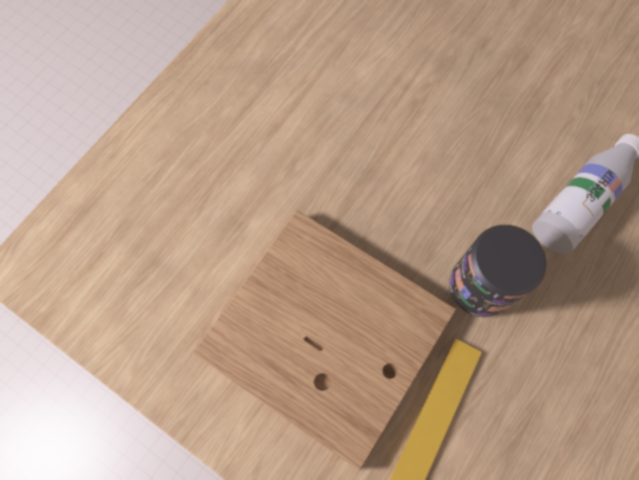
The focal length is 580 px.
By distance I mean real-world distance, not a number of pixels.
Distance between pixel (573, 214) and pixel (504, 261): 5.4 inches
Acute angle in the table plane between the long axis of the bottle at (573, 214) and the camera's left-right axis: 47 degrees
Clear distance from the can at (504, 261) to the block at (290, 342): 0.5 inches
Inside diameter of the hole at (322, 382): 0.7 inches
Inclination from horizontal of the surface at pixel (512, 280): 0 degrees
